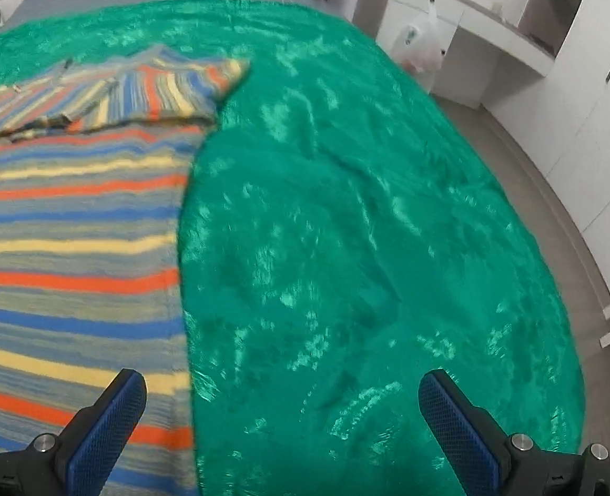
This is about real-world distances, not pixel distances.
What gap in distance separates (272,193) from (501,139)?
222.1 centimetres

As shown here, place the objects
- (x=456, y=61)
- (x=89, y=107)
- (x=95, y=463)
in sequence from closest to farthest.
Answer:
(x=95, y=463), (x=89, y=107), (x=456, y=61)

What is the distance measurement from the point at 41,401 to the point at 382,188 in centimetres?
27.9

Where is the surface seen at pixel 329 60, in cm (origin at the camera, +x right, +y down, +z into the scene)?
(4.2, -28.3, 43.2)

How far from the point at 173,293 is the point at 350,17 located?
6.233 feet

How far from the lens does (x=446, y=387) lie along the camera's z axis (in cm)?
9.0

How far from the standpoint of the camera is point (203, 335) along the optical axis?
0.517 feet

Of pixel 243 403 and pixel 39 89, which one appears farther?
pixel 39 89

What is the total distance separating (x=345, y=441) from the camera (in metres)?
0.14

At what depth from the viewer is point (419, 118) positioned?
37.6cm

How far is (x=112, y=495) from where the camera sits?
3.90 inches

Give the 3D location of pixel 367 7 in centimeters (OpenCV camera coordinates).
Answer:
(33.9, -122.9, 130.7)

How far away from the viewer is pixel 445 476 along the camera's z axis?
0.13 metres

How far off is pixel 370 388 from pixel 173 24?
699 mm

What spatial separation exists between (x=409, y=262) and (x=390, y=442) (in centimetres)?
12.1

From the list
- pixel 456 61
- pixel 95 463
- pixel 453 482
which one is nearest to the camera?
pixel 95 463

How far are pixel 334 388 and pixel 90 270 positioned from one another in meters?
0.15

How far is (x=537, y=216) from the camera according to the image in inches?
54.78

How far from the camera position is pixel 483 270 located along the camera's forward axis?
0.743 feet

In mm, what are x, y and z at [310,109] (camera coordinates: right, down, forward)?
(8, -146, 322)

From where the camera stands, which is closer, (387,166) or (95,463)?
(95,463)

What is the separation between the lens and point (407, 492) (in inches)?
5.02

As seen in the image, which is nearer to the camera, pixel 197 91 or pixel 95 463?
pixel 95 463
